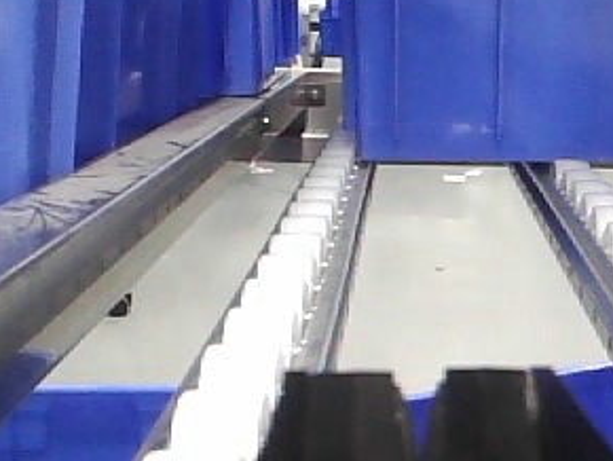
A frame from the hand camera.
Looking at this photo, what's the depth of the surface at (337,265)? About 0.457 m
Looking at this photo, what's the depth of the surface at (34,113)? About 0.452 m
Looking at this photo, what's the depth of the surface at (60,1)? About 0.458 m
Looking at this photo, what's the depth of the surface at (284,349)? About 0.350 m
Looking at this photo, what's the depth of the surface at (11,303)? About 0.335 m
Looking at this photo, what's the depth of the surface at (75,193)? About 0.437 m
